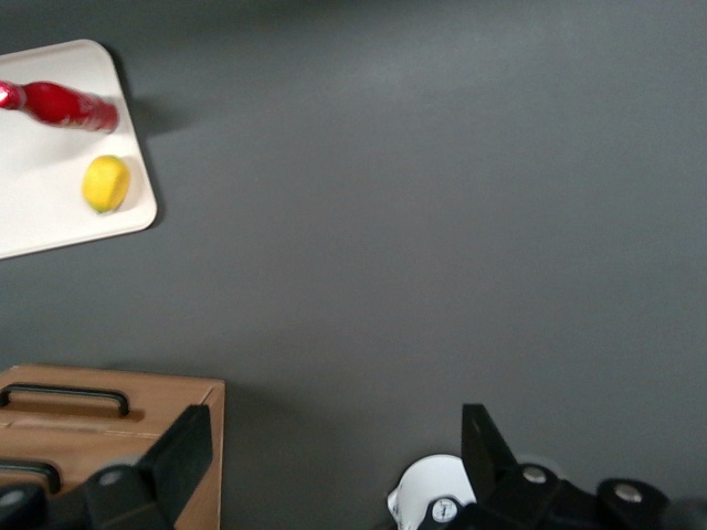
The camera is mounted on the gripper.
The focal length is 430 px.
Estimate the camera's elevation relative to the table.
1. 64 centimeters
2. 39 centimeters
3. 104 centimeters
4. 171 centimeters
1
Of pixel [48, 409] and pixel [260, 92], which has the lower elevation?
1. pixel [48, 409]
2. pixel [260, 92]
2
